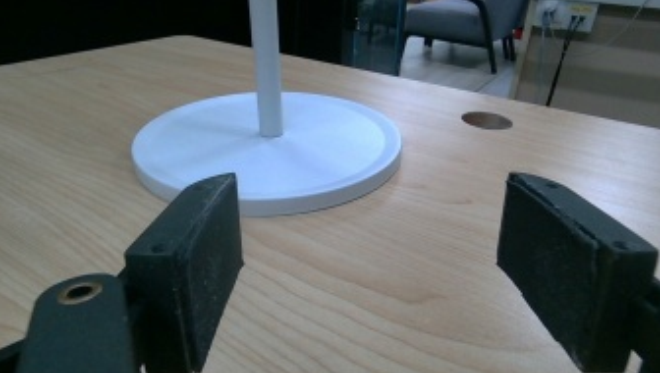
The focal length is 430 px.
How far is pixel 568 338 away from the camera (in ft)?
0.258

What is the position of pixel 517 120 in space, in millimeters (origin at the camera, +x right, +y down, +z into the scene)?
(188, -66, 420)

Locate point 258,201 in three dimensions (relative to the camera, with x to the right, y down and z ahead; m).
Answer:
(-0.043, 0.009, 0.260)

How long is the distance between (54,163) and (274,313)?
227mm

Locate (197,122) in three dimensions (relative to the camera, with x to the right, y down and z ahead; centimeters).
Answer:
(-11.1, -5.4, 36.6)

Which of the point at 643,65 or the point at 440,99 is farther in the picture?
the point at 643,65

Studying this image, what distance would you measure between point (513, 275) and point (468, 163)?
0.245 meters

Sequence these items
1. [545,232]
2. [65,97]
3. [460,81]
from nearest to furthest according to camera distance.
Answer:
[545,232]
[65,97]
[460,81]

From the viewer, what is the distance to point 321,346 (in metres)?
0.180

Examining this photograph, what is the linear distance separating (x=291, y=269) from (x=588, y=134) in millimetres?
329

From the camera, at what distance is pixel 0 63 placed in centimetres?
108.0

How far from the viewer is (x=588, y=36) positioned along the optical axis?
1285 millimetres

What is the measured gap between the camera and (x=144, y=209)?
0.269 meters

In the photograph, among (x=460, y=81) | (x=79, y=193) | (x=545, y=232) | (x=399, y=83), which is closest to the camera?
(x=545, y=232)

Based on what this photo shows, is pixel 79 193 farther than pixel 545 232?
Yes

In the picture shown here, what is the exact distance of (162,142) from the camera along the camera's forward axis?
1.081ft

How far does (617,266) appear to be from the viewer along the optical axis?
6.7cm

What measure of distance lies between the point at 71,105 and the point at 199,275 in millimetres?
428

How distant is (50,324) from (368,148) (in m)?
0.277

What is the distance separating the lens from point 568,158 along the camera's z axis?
13.66 inches

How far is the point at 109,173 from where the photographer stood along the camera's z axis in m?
0.306

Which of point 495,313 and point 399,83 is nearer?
point 495,313

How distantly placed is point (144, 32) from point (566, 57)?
4.394ft
